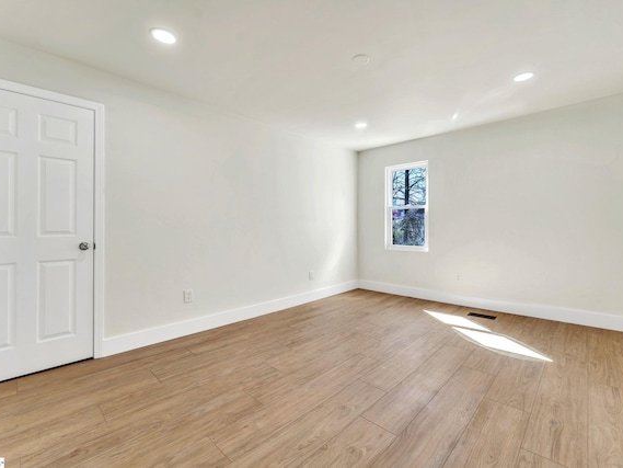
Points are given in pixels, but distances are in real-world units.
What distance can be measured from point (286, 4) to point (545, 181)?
344 centimetres

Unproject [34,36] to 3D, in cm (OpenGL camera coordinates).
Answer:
(-200, 143, -219)

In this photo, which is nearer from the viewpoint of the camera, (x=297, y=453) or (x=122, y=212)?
(x=297, y=453)

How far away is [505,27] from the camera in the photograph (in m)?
1.94

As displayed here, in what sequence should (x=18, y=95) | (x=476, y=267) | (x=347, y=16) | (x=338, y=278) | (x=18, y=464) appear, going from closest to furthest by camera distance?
1. (x=18, y=464)
2. (x=347, y=16)
3. (x=18, y=95)
4. (x=476, y=267)
5. (x=338, y=278)

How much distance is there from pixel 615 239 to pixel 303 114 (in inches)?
146

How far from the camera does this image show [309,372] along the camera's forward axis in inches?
90.0

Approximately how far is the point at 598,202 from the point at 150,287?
4784 mm

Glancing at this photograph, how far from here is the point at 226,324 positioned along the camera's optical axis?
3.40m

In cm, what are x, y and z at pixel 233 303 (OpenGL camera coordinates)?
(-92, -82, -352)

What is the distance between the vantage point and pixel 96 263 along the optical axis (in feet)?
8.52

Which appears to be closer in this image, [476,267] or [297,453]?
[297,453]

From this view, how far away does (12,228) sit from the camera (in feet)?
7.47

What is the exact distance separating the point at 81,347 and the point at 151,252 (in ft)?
3.09

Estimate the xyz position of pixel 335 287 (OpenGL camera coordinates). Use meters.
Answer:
(0.42, -0.90, -4.87)

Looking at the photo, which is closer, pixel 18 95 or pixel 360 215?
pixel 18 95

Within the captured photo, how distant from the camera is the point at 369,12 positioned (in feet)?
6.04

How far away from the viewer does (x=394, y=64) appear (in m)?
2.40

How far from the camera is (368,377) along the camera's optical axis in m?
2.17

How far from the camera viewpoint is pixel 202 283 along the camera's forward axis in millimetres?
3252

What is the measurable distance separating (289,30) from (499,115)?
2.87 metres

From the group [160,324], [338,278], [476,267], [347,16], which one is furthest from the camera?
[338,278]

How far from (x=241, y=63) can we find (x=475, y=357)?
3197 mm
